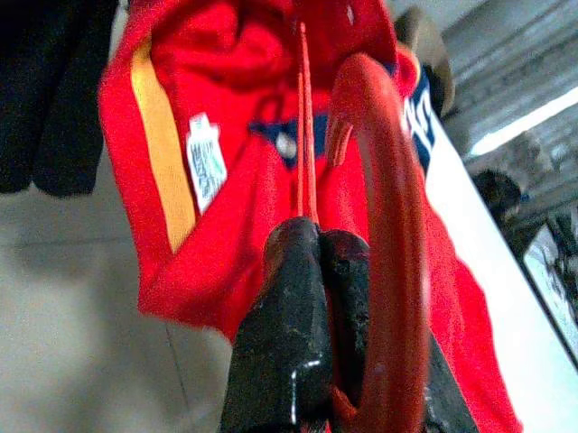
In this image, the depth of the surface at (231, 98) is roughly 20 cm.
From the lens, the surface at (123, 55) is about 18 cm away.
The photo places the surface at (169, 187) at a depth of 18 cm.
